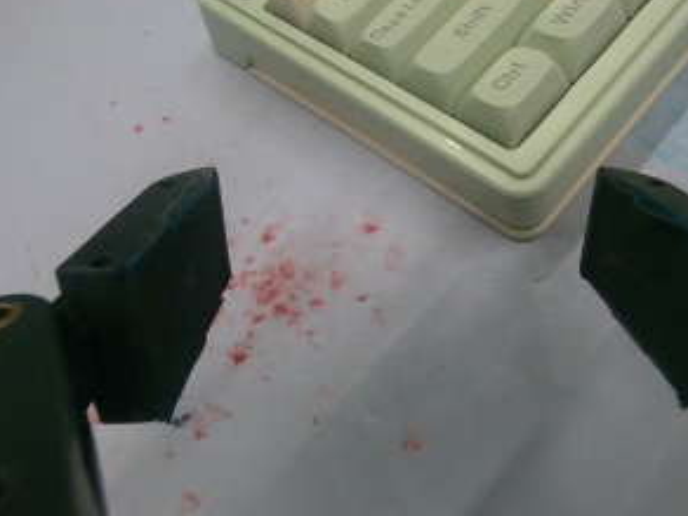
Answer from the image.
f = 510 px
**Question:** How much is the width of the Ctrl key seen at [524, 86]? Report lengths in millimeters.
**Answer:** about 23 mm

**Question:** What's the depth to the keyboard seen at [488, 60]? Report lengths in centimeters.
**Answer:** about 12.6 cm

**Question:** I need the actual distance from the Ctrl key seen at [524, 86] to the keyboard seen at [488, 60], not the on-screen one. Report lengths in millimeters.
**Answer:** about 15 mm

